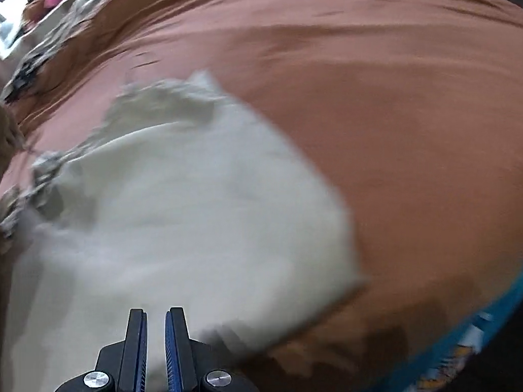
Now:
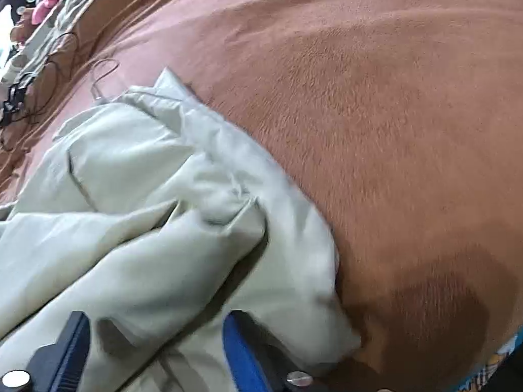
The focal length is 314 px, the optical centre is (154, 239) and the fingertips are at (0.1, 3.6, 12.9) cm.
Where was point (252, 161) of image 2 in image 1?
[286, 151]
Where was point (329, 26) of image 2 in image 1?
[353, 59]
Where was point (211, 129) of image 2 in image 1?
[249, 120]
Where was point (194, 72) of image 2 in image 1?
[228, 76]
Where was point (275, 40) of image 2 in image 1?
[304, 62]
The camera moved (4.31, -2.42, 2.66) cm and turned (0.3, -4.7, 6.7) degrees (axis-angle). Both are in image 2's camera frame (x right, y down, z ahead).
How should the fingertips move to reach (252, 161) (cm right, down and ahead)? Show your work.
Same point in image 1: (286, 151)
Lens distortion: too large to triangulate
Estimated depth ≈ 13.8 cm
Right of the camera ≈ 4.6 cm
Down from the camera ≈ -3.6 cm
From the fingertips = (right, down, depth) - fingertips = (4.6, -3.6, 13.8) - (0.1, 3.6, 12.9) = (4.5, -7.2, 0.9) cm
Between the fingers? no
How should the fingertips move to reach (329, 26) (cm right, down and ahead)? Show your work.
Same point in image 1: (353, 59)
Lens distortion: too large to triangulate
Estimated depth ≈ 15.1 cm
Right of the camera ≈ 11.9 cm
Down from the camera ≈ -14.5 cm
From the fingertips = (right, down, depth) - fingertips = (11.9, -14.5, 15.1) - (0.1, 3.6, 12.9) = (11.8, -18.1, 2.2) cm
Between the fingers? no
